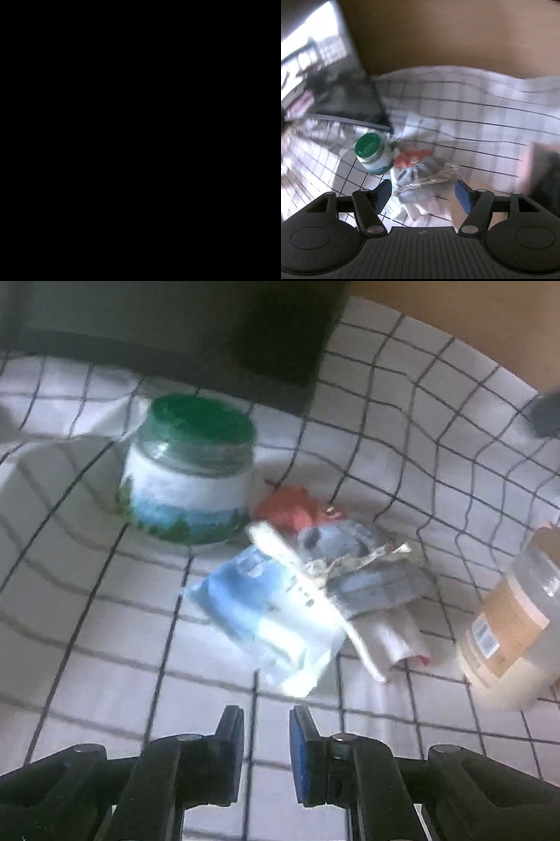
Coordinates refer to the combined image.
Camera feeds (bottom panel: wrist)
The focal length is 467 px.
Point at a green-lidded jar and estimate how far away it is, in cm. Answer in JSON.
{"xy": [189, 473], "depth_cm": 24.1}
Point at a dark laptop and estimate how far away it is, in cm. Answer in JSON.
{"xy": [170, 287], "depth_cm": 23.4}
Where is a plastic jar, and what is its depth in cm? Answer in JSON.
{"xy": [531, 617], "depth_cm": 23.6}
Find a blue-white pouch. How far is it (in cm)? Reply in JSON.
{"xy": [270, 623], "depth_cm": 24.7}
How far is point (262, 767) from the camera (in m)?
0.200
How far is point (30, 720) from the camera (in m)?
0.179
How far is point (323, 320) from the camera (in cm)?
24.5
